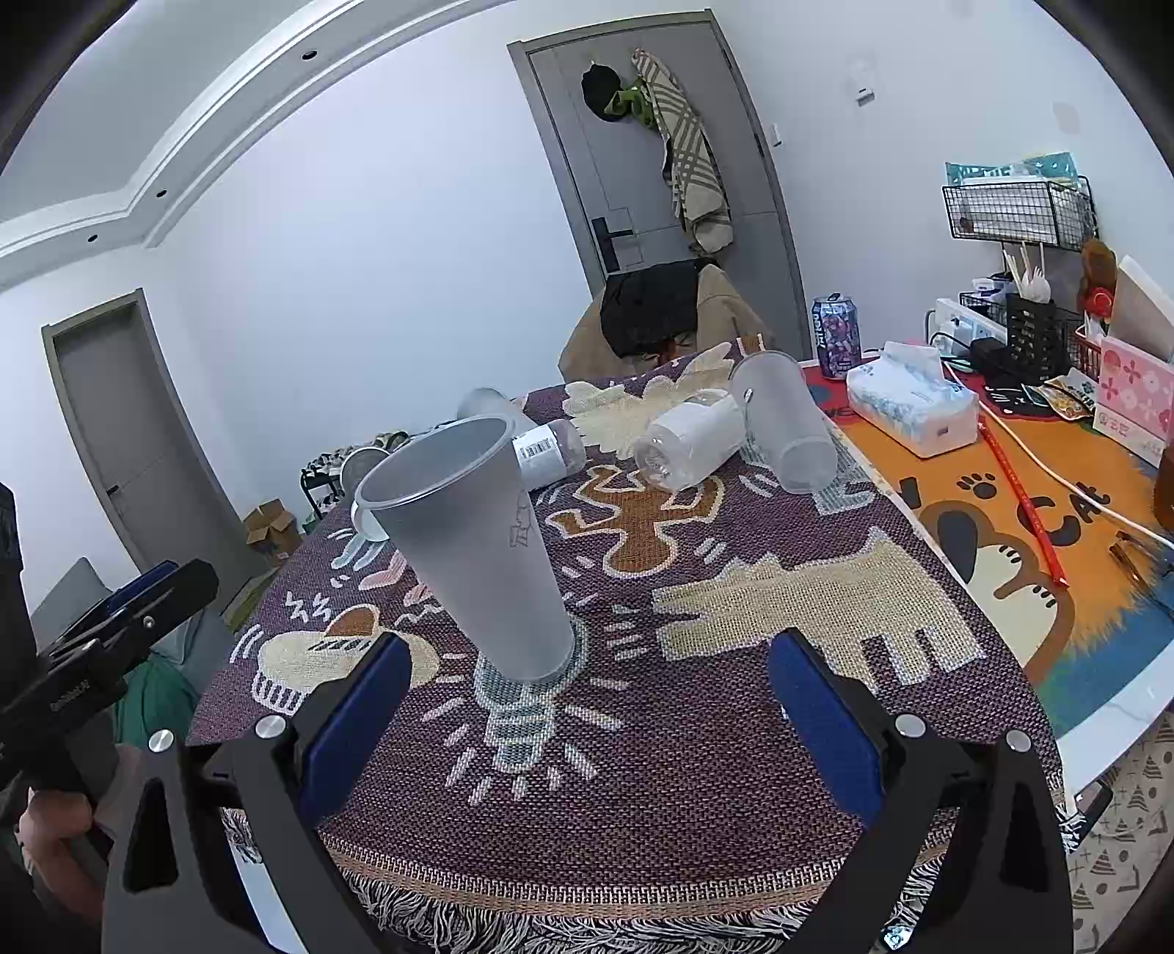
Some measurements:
From the camera's viewpoint, on which side of the frosted cup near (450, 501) is the tissue pack not located: right or left?
left

Does reaching the tissue pack with the camera take a longer move than reaching the frosted cup?
yes

With one ping from a sonar on the camera, would it pick up the echo off the frosted cup before the one off the tissue pack?
yes

To retreat from the tissue pack, should a gripper at the image's centre head right or left in the picture?
left

If a wiper moved leftward across the whole photo, which would it pass later, the white bottle near (695, 435) or the frosted cup?
the frosted cup

